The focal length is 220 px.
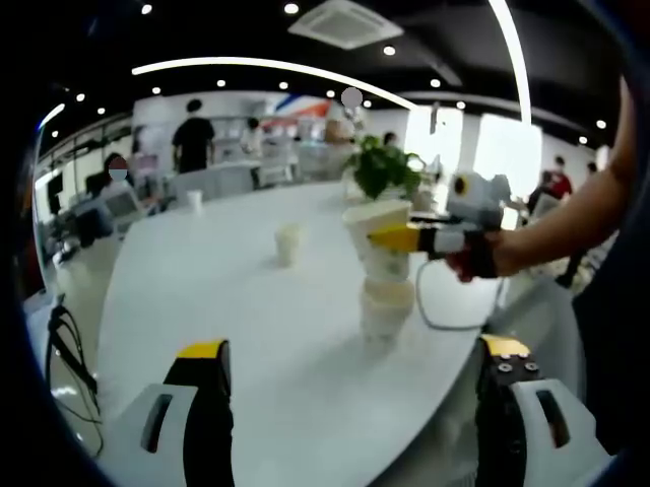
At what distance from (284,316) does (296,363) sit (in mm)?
106

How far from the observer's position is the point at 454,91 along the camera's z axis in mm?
4095

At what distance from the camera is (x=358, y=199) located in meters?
1.161

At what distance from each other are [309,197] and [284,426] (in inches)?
42.24

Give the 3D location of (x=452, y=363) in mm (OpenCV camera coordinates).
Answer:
(170, 181, 281)

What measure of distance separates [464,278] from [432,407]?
0.190 m

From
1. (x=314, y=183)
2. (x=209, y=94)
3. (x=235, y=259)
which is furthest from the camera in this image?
(x=209, y=94)

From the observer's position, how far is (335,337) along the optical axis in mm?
331

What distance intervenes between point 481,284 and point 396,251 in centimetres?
40.9

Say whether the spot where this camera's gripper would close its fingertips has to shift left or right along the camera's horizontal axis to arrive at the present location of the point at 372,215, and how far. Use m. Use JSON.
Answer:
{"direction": "right", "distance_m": 0.030}

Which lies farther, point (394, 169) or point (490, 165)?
point (490, 165)

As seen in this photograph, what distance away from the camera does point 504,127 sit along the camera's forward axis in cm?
382.8

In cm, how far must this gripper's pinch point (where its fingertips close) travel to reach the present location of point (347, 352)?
21.0

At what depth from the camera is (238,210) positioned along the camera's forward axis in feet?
2.901

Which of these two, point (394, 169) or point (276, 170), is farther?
point (276, 170)

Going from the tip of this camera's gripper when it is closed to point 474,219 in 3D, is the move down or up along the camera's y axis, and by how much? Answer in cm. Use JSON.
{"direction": "up", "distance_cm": 9.1}

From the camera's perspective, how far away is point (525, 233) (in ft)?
0.760

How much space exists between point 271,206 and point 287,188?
0.429 metres

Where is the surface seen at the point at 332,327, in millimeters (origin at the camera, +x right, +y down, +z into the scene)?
(-22, 131, 352)

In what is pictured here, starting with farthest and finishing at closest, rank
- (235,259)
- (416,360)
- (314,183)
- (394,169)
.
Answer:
(314,183) > (394,169) > (235,259) > (416,360)

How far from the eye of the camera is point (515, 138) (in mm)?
3719

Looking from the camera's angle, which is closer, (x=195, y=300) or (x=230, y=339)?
(x=230, y=339)

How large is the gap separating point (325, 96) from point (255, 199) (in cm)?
686.5

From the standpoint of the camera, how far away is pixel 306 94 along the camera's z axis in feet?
17.866

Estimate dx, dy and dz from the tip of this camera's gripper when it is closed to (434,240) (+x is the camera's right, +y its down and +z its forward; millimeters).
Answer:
(97, -60, 94)

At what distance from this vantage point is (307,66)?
12.195ft

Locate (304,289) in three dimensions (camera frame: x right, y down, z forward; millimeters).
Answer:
(-86, 82, 439)
